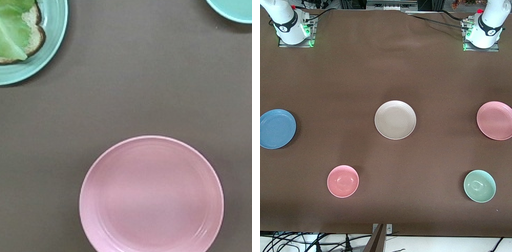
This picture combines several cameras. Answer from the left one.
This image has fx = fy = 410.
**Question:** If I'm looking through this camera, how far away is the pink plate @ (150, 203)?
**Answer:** about 23.1 inches

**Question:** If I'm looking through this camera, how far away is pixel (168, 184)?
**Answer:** about 22.8 inches

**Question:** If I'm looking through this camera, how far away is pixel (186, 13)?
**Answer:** about 21.7 inches

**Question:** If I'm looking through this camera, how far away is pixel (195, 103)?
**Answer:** about 22.2 inches

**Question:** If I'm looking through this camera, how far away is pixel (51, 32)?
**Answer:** about 22.5 inches

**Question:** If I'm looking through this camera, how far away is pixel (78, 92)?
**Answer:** about 23.0 inches

